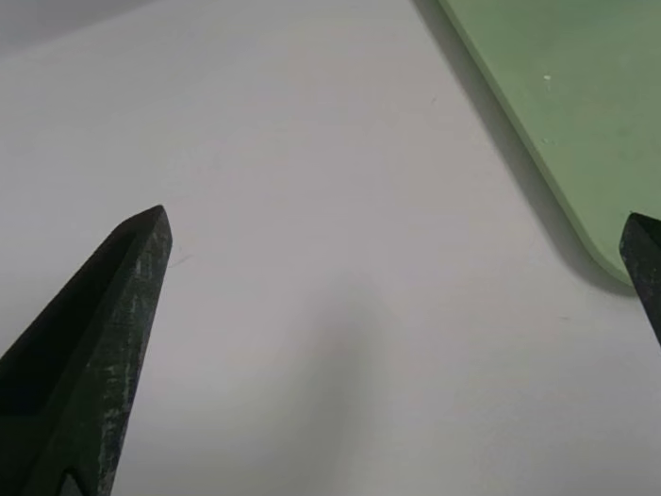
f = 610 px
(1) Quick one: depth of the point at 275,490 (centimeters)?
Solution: 21
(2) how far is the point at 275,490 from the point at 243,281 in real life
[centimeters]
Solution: 8
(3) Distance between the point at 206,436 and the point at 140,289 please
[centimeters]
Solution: 13
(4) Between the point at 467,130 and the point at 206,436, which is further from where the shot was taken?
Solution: point at 467,130
